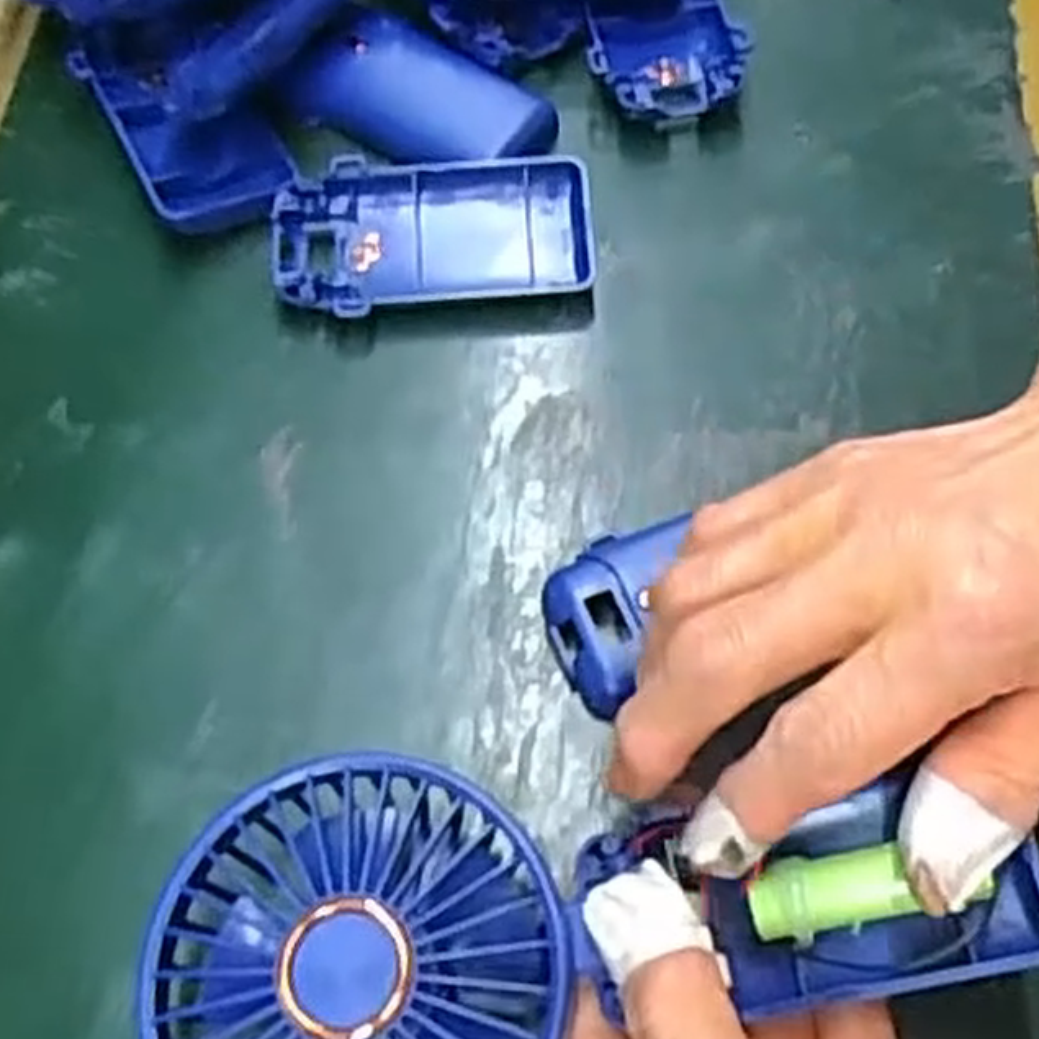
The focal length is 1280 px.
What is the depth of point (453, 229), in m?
0.38
